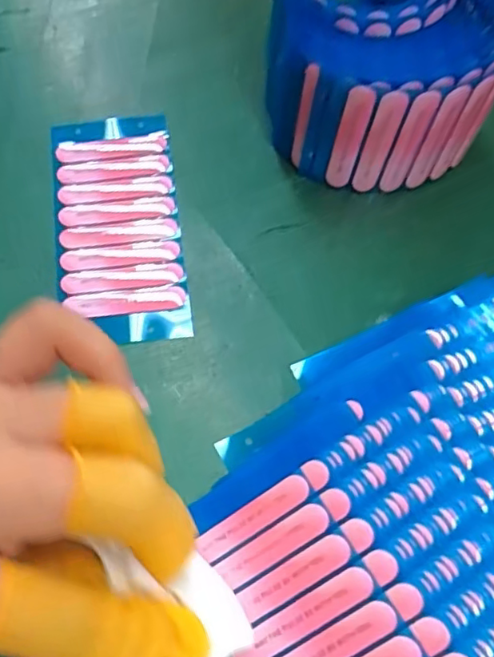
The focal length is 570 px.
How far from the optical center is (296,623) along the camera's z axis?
6.81 inches

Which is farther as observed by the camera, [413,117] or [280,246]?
[280,246]

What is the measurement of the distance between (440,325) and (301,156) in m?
0.100

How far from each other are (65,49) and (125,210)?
106mm

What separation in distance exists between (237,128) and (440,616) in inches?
8.93

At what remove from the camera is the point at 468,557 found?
17.7cm

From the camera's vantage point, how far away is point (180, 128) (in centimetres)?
28.8

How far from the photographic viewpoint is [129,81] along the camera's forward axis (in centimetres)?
29.8

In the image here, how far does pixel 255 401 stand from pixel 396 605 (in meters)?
0.089

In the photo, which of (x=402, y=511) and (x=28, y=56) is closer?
(x=402, y=511)

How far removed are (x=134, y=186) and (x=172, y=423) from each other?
4.51 inches

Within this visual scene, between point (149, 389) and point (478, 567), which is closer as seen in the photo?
point (478, 567)

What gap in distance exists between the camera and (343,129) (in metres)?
0.244

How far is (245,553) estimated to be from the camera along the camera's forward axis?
0.184 metres

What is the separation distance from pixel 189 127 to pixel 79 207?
69 mm

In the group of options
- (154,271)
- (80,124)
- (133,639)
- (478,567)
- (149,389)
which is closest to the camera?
(133,639)

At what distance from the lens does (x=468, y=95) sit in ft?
0.766

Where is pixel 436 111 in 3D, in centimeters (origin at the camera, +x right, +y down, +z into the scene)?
(7.0, -8.0, 23.5)

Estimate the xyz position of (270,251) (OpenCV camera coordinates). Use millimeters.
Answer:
(10, -33, 258)

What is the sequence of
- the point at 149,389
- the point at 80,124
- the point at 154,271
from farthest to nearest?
1. the point at 80,124
2. the point at 154,271
3. the point at 149,389

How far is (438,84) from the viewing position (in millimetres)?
228

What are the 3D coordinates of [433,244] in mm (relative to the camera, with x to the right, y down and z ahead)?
(80, -35, 263)

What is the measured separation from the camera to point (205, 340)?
0.235m
